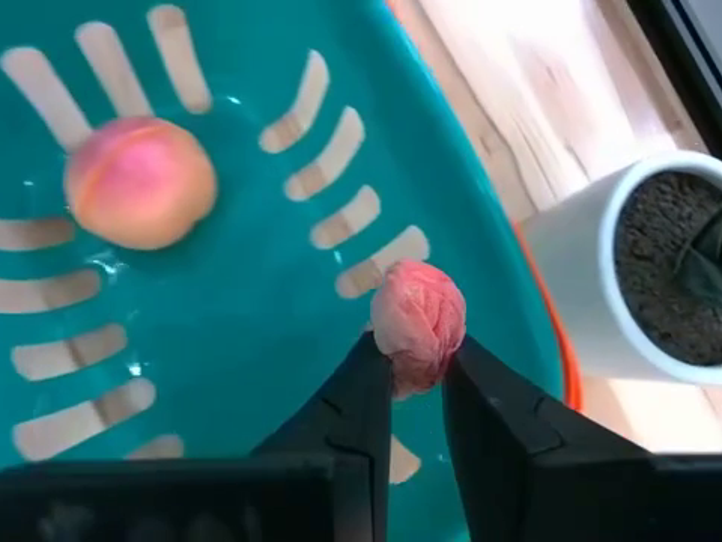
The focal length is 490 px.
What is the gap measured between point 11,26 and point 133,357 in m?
0.124

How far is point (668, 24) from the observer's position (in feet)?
0.914

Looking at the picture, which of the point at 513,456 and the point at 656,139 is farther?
the point at 656,139

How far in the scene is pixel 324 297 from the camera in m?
0.224

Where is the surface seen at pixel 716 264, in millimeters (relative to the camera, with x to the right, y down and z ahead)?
(121, -2, 162)

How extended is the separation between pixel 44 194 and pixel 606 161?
28.1 cm

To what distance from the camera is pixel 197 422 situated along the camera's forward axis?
20.7 centimetres

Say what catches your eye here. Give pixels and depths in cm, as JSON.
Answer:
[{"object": "pink-orange peach", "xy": [139, 182], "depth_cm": 18.1}, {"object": "white pot", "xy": [653, 271], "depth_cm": 18.8}]

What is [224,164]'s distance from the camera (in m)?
0.217

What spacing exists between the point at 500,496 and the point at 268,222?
0.173 metres

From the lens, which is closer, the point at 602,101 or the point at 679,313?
the point at 679,313

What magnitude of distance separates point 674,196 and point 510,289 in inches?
3.53

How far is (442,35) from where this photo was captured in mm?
261

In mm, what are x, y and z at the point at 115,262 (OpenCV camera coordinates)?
(-102, -3, 205)

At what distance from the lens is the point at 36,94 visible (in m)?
0.177

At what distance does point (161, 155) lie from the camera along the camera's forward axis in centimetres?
18.4

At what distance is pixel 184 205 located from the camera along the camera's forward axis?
0.191m

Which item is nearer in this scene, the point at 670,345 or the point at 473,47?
the point at 670,345
